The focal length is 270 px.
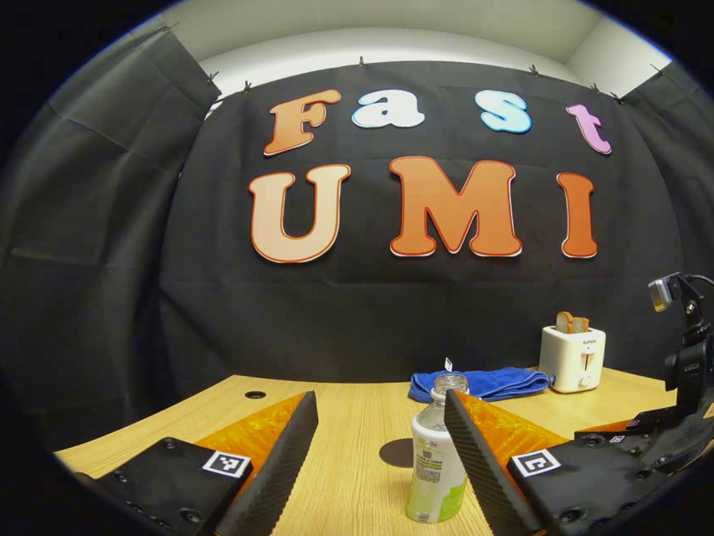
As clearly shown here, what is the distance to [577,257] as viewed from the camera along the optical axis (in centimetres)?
60.4

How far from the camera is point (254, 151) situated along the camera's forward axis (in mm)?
864

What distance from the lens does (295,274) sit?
2.396 ft

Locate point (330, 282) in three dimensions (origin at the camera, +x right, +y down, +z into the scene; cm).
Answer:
(-7.2, 4.4, 71.6)

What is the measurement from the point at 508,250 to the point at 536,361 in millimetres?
399

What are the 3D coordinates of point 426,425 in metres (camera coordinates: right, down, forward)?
(0.055, 0.149, 0.181)

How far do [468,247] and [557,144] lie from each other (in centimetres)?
59.8

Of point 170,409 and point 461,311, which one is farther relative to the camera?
point 461,311

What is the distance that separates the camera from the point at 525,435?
7.3cm

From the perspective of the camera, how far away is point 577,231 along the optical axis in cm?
60.6

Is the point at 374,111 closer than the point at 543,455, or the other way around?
the point at 543,455

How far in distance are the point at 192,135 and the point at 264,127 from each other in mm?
356

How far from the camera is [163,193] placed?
73.1 centimetres

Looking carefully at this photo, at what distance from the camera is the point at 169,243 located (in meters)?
0.742

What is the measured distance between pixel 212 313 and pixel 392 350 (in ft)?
1.854

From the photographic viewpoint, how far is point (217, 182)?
0.840 metres

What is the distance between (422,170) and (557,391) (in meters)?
0.788

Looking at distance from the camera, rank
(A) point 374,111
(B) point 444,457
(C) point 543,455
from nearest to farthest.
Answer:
(C) point 543,455 < (B) point 444,457 < (A) point 374,111

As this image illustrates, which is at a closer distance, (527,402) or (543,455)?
(543,455)

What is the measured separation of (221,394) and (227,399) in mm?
40

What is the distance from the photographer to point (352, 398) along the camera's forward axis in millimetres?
584

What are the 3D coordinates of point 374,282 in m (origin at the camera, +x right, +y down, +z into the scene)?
(0.046, 0.044, 0.700)

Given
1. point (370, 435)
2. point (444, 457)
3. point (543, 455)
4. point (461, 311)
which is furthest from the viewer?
point (461, 311)
